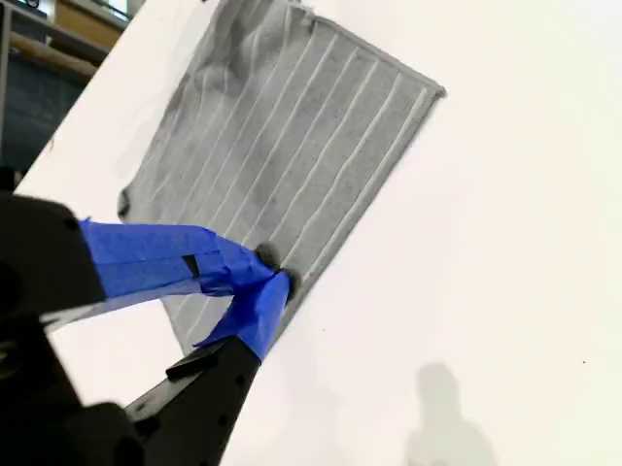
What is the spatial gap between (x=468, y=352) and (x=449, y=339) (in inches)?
0.46

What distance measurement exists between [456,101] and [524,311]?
12.2cm

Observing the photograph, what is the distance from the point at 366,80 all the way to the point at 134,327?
321 millimetres

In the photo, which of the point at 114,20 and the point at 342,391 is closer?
the point at 342,391

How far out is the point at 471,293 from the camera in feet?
0.741

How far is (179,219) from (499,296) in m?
0.303

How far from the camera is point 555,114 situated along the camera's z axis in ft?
0.708

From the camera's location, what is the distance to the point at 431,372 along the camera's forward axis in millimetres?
233

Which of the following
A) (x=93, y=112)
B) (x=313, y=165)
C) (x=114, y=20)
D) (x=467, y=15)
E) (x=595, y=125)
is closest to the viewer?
(x=595, y=125)

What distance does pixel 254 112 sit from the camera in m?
0.373

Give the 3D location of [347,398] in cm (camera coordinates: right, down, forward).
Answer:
(2.0, 10.0, 26.5)

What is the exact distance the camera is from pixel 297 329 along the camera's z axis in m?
0.301

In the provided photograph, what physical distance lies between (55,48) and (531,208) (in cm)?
220.6

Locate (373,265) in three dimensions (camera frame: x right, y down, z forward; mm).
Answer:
(36, 20, 269)

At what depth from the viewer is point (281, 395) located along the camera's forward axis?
0.300 meters

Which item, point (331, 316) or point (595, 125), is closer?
point (595, 125)

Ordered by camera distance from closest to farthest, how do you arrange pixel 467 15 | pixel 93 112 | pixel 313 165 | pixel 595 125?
pixel 595 125
pixel 467 15
pixel 313 165
pixel 93 112

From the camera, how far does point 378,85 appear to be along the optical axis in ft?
0.954

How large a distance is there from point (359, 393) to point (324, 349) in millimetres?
36

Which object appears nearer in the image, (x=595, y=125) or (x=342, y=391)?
(x=595, y=125)

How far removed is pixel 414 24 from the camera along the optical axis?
283 mm

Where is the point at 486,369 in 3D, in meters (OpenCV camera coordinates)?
(0.084, 0.067, 0.215)

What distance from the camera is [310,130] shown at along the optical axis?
0.324 metres
